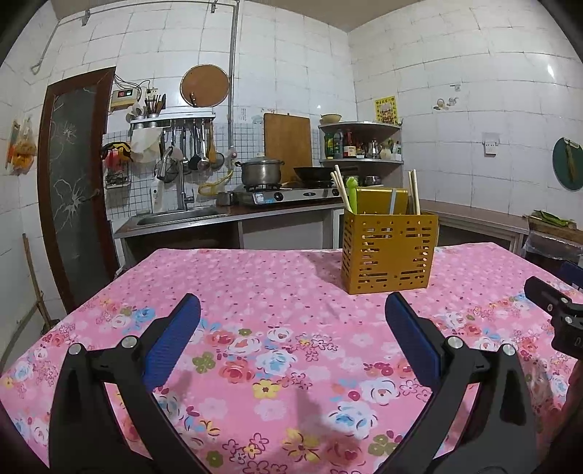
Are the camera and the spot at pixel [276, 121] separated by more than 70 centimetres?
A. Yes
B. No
A
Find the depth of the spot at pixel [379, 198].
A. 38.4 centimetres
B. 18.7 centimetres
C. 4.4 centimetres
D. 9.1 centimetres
A
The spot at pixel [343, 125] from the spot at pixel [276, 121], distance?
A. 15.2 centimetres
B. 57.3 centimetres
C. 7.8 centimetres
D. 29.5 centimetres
B
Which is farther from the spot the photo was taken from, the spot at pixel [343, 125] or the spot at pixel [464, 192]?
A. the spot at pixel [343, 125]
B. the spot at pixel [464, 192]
A
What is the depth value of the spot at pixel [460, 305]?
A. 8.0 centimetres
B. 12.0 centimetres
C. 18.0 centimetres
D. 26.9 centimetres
D
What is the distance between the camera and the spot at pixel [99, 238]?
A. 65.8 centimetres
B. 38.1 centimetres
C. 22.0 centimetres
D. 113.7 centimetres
D
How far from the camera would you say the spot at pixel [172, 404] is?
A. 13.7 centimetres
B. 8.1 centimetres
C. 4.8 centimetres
A
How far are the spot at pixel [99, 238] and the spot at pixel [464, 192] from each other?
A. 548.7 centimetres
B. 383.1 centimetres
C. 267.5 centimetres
C
